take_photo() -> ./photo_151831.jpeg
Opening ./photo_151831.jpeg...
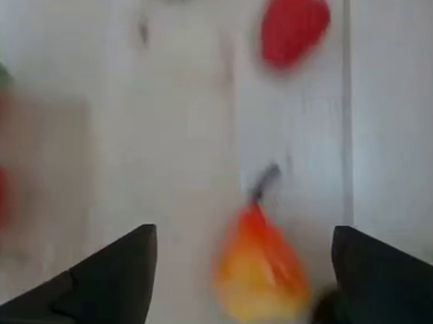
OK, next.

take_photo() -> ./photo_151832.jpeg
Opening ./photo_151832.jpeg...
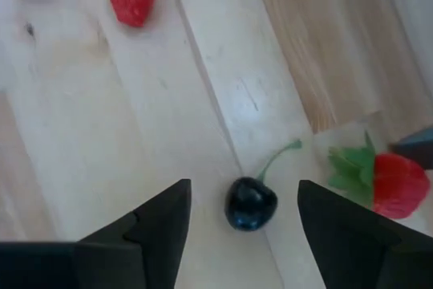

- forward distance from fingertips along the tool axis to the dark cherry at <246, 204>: 1.0 cm
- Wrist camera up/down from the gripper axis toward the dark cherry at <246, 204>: down
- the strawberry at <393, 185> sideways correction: right 7.3 cm
